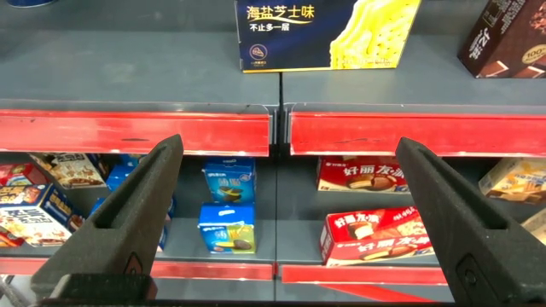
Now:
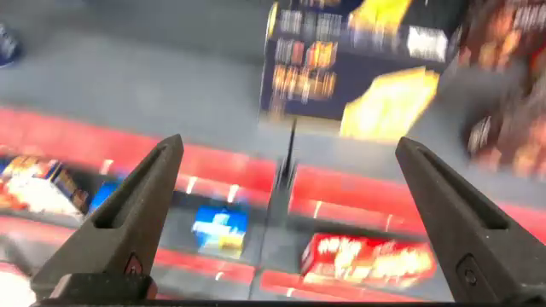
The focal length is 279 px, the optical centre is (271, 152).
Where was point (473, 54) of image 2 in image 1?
out of view
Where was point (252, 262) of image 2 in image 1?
[269, 258]
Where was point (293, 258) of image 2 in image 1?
[310, 246]
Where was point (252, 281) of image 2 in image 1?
[273, 282]
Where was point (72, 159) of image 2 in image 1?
[49, 153]
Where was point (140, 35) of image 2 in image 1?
[108, 27]
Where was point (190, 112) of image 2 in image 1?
[169, 83]
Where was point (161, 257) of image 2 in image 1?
[172, 272]
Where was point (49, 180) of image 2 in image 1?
[39, 206]
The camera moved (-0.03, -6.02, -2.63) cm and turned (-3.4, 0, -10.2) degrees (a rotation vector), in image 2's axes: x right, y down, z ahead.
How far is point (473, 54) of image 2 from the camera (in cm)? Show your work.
Match in image 1: out of view, so can't triangulate
Depth by eye: about 40.9 cm
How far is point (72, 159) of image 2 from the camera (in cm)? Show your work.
Match in image 1: (49, 153)
Lens distortion: small
Without the rotation = (49, 153) rotated by (3.4, 0, 10.2) degrees = (53, 97)
Parallax in y = 97 - 159 = -62 px
Pixels from centre = 97 - 152 = -55 px
Depth = (focal length * move down - pixels from centre * move ahead) / parallax = (279 * (-6.02) - (-55) * (-2.63)) / (-62) = (-1679.58 - 144.65) / (-62) = -1824.23 / (-62) = 29.4 cm
